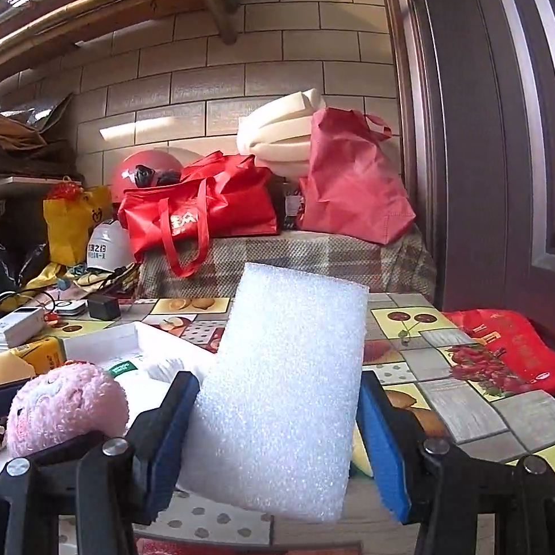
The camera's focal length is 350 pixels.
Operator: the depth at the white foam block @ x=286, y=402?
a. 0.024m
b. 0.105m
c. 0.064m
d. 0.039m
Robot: b.
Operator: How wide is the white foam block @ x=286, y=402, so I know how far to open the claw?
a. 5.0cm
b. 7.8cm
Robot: a.
